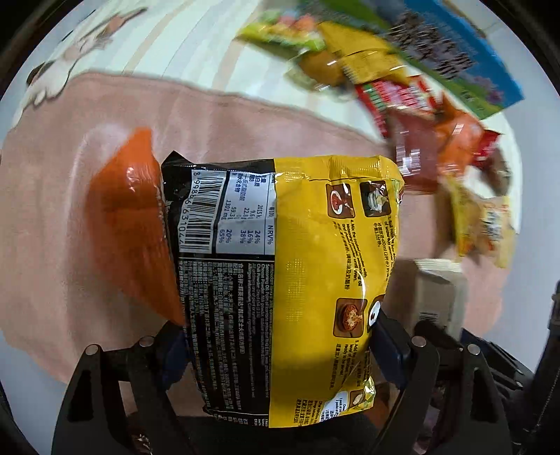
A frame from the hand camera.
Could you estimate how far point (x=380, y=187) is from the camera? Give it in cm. ~9.0 cm
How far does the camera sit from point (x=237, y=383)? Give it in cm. ~7.8 cm
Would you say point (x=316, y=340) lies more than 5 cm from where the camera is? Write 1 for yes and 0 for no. 1
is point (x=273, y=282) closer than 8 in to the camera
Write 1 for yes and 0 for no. 1
